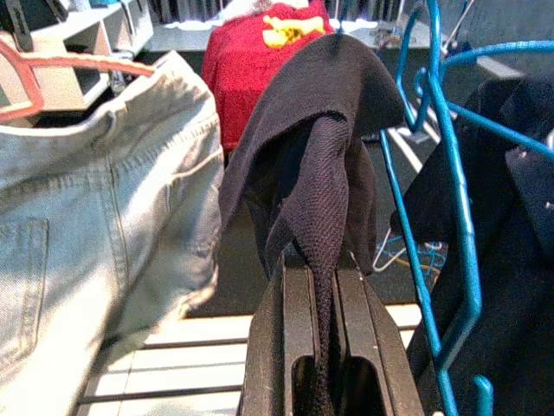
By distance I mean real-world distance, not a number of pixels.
The distance separating the spot at pixel (182,371) and the spot at pixel (282,326) is roughly 0.884 m.
In this image, the depth of the spot at pixel (151,158) is roughly 0.332 m.
The distance from the camera to the spot at pixel (179,363) is 0.850 m.
